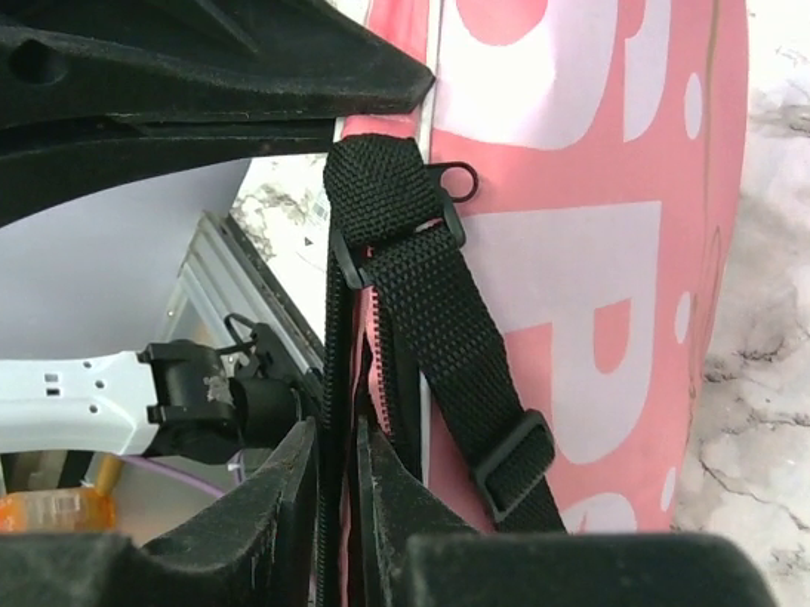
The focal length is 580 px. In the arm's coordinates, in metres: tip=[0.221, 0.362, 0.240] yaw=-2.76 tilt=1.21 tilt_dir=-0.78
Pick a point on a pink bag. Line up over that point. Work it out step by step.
Pink bag: pixel (597, 111)
Going straight down, the gripper lands at: (663, 441)
Error right in the picture ≈ 0.056 m (measured in the arm's xy plane; from this camera angle, the point appears left of the landing spot)
Error up in the picture ≈ 0.081 m
Picture right, in the arm's axes = (cos(yaw), sin(yaw)) = (cos(-2.76), sin(-2.76)) = (-0.928, -0.372)
Picture up, in the arm's axes = (-sin(yaw), cos(yaw)) = (0.372, -0.928)
Move = error right * picture right + error up * picture up = 0.056 * (-0.928, -0.372) + 0.081 * (0.372, -0.928) = (-0.022, -0.096) m
Target = tip + move = (0.221, 0.362) + (-0.022, -0.096) = (0.199, 0.266) m
Distance to move = sqrt((-0.022)^2 + (-0.096)^2) = 0.098 m
Lined up before moving (within 0.02 m)? 0.098 >= 0.02, so no
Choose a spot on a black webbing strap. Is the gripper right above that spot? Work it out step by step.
Black webbing strap: pixel (393, 210)
Going straight down, the gripper lands at: (663, 441)
Error right in the picture ≈ 0.035 m (measured in the arm's xy plane; from this camera angle, the point appears left of the landing spot)
Error up in the picture ≈ 0.045 m
Picture right, in the arm's axes = (cos(yaw), sin(yaw)) = (cos(-2.76), sin(-2.76)) = (-0.928, -0.372)
Picture up, in the arm's axes = (-sin(yaw), cos(yaw)) = (0.372, -0.928)
Move = error right * picture right + error up * picture up = 0.035 * (-0.928, -0.372) + 0.045 * (0.372, -0.928) = (-0.016, -0.055) m
Target = tip + move = (0.221, 0.362) + (-0.016, -0.055) = (0.205, 0.307) m
Distance to move = sqrt((-0.016)^2 + (-0.055)^2) = 0.057 m
Lined up (within 0.02 m)? 0.057 >= 0.02, so no
